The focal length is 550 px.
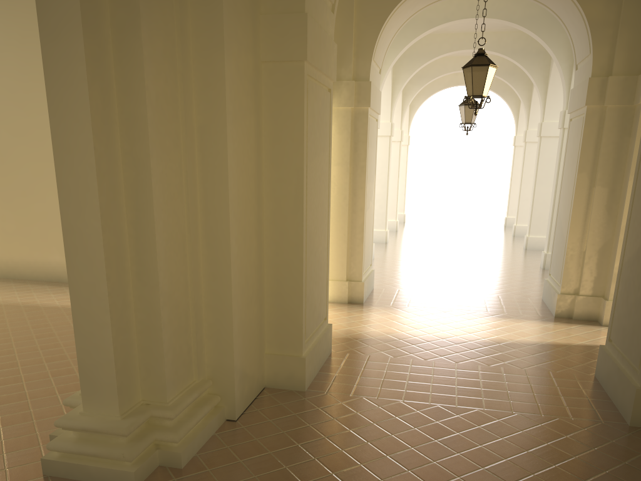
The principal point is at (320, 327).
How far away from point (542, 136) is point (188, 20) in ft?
50.5

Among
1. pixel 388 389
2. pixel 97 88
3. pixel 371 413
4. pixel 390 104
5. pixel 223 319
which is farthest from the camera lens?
pixel 390 104

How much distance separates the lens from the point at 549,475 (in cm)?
478

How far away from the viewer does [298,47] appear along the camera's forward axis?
18.0ft

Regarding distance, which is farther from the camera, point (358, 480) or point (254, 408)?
point (254, 408)

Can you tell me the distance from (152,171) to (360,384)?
3547 millimetres

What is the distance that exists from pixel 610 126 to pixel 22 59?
36.2 ft

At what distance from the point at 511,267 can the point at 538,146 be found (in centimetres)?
519

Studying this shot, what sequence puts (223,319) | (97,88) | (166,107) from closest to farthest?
(97,88)
(166,107)
(223,319)

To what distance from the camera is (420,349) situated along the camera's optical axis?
26.4ft

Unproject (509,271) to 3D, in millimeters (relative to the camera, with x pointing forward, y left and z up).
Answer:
(14310, -4943, 1474)

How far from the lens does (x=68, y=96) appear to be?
3971 mm

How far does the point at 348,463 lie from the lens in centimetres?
492

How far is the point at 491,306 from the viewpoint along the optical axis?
34.9 feet

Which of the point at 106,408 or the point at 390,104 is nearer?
the point at 106,408

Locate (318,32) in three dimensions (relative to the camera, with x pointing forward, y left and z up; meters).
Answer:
(5.85, 0.02, 3.15)

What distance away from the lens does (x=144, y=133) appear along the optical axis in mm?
4278

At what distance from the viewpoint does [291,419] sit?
18.9 ft

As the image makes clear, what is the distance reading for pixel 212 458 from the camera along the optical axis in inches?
196

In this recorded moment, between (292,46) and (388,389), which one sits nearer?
(292,46)

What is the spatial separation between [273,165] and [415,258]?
10.8 meters

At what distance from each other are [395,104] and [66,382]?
15.1 metres

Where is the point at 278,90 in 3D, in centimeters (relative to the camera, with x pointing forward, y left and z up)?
(566, 43, 245)
